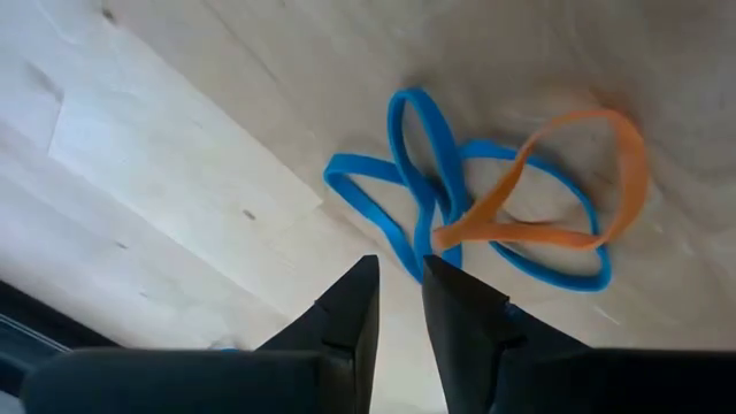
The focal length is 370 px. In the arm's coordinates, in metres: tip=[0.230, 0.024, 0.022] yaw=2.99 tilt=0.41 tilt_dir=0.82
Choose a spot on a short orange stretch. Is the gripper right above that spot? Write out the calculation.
Short orange stretch: pixel (476, 228)
Spot straight below the gripper: (418, 217)
Offset right in the image ≈ 0.018 m
Offset up in the image ≈ 0.006 m (measured parallel to the ground, though from here the point appears below the landing spot)
Image right, in the arm's axes = (cos(yaw), sin(yaw)) = (cos(2.99), sin(2.99)) = (-0.989, 0.151)
Image up, in the arm's axes = (-sin(yaw), cos(yaw)) = (-0.151, -0.989)
Move = offset right × image right + offset up × image up = 0.018 × (-0.989, 0.151) + 0.006 × (-0.151, -0.989) = (-0.019, -0.003) m
New position = tip + move = (0.230, 0.024) + (-0.019, -0.003) = (0.211, 0.021) m
Length of the move = √((-0.019)² + (-0.003)²) = 0.019 m
Lined up (within 0.02 m)? 0.019 < 0.02, so yes
